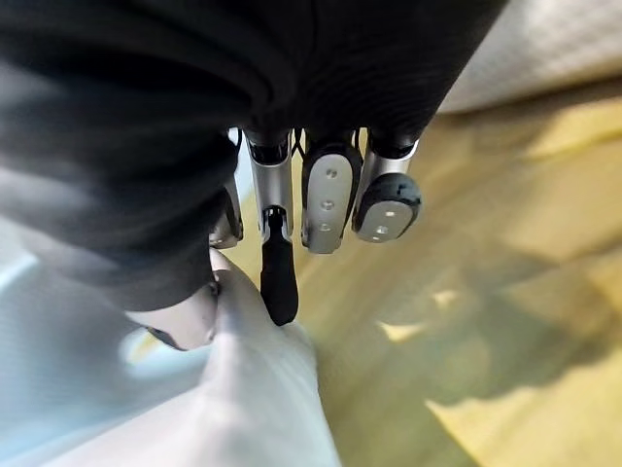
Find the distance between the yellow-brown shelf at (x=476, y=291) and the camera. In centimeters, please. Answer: 13.7cm
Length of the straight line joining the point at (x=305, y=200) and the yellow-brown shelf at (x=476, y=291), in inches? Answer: 3.8in
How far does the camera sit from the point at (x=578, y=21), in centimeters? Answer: 12.0cm
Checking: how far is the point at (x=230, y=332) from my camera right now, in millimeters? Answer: 82mm
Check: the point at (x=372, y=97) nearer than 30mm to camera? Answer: nope
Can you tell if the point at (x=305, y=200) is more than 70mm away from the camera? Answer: yep
